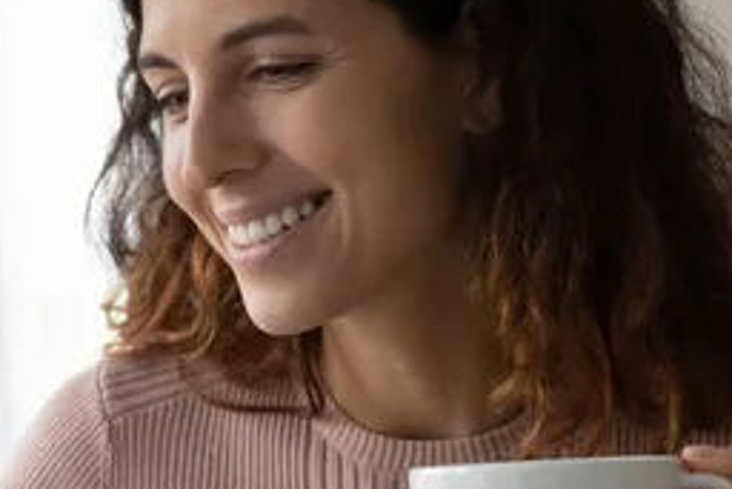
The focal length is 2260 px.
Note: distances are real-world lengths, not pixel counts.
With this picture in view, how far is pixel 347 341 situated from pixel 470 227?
0.11 meters

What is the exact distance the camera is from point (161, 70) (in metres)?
1.35

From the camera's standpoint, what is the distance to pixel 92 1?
6.32 meters

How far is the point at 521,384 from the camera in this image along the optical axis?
1.40m

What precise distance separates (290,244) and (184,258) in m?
0.24

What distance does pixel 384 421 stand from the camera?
1.46 meters

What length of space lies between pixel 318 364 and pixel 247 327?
0.06 meters

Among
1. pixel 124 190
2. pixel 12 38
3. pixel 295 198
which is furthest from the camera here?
pixel 12 38

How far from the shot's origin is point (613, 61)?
4.76 feet

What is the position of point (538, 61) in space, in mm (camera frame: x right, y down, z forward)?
(106, -112, 1390)

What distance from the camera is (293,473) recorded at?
4.79 ft

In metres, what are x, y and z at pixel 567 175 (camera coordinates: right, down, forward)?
(0.13, -0.04, 1.43)

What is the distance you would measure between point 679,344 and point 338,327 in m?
0.22

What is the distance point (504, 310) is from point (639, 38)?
21 cm

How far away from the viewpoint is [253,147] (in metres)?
1.32

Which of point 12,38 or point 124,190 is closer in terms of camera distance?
point 124,190

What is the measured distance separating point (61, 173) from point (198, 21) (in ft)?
15.8

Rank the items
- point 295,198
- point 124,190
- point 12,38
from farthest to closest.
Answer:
point 12,38 → point 124,190 → point 295,198

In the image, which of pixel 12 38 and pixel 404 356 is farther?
pixel 12 38

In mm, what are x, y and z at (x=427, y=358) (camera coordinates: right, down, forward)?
(40, 74, 1453)

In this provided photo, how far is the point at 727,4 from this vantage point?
5836 millimetres

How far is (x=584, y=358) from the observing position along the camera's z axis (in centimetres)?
140

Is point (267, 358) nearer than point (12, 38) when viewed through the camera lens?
Yes
